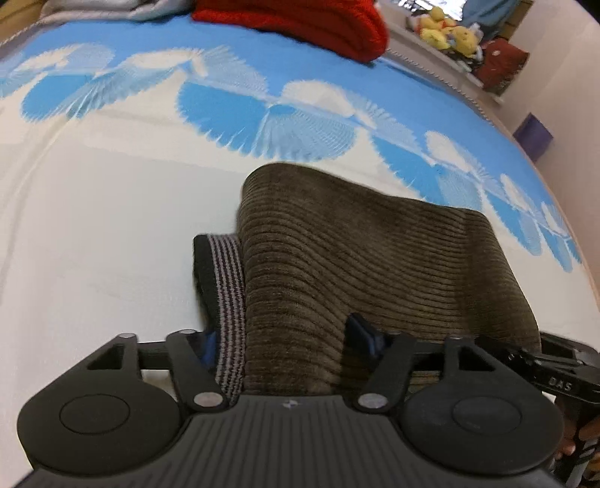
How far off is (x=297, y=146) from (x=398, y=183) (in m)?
0.150

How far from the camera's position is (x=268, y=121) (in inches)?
13.58

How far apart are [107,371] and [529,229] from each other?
79.4 cm

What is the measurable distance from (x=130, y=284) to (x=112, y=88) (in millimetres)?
310

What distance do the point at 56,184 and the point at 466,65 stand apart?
5.768ft

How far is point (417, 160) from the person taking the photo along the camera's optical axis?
0.434 metres

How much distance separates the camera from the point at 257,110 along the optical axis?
35.2cm

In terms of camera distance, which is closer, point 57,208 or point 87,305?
point 87,305

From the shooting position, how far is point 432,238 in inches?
8.91

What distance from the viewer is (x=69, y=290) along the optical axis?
15.8cm

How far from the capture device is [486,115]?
43.51 inches

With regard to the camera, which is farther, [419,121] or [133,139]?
[419,121]

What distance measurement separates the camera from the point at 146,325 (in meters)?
0.171

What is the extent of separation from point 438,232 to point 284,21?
0.721m

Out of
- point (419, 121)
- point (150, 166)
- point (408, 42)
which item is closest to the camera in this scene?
point (150, 166)

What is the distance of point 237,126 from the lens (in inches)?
12.50

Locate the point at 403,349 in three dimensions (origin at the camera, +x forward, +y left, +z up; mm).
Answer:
(87, -38, -33)

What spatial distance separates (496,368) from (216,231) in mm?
215

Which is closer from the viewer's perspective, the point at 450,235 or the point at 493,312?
the point at 493,312

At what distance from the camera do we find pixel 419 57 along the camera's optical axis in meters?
1.032

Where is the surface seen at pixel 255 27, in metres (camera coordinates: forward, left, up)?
(0.580, 0.102, 0.613)

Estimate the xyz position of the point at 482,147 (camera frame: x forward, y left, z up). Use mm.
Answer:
(685, -593, 328)

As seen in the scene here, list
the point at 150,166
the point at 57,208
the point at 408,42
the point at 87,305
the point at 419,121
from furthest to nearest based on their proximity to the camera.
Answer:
the point at 408,42 → the point at 419,121 → the point at 150,166 → the point at 57,208 → the point at 87,305
